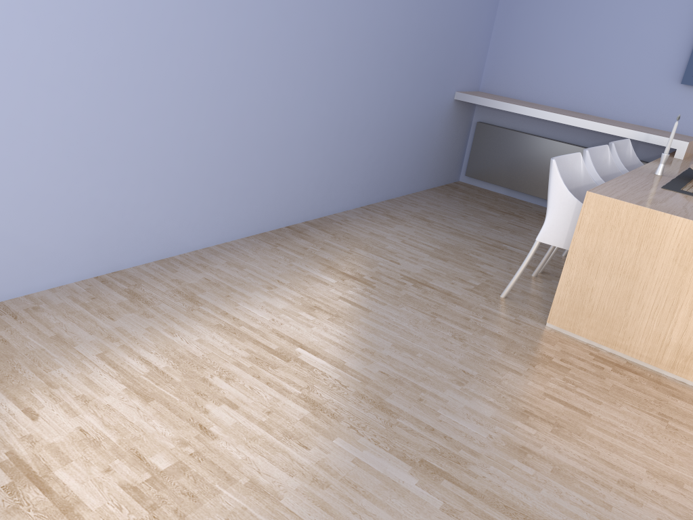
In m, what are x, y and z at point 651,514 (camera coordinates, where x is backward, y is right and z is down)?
(-1.90, 0.97, 0.81)

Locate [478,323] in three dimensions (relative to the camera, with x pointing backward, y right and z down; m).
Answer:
(-2.98, 0.65, 0.31)

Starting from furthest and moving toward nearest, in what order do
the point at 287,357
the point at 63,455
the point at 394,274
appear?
the point at 394,274, the point at 287,357, the point at 63,455

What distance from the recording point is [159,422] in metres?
1.96

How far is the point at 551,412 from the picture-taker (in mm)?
2352

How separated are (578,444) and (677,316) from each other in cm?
90

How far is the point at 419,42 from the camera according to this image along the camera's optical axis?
14.4ft

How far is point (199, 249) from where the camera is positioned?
10.9 ft

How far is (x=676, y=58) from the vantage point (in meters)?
4.46

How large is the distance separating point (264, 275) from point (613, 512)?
1.92m

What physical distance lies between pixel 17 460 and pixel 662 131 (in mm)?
4609

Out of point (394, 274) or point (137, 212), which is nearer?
point (137, 212)

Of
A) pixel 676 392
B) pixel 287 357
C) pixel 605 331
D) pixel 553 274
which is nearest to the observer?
pixel 287 357

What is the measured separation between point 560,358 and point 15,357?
89.1 inches

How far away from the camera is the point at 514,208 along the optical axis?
16.8 ft

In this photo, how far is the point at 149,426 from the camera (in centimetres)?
194

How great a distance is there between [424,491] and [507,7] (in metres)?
4.49

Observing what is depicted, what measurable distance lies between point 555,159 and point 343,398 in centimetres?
183

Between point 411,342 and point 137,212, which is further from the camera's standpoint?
point 137,212

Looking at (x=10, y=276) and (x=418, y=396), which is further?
(x=10, y=276)

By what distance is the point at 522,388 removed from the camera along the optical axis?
248cm

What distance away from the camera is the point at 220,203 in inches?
131

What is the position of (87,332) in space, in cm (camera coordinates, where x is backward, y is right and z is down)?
(-239, -103, 29)
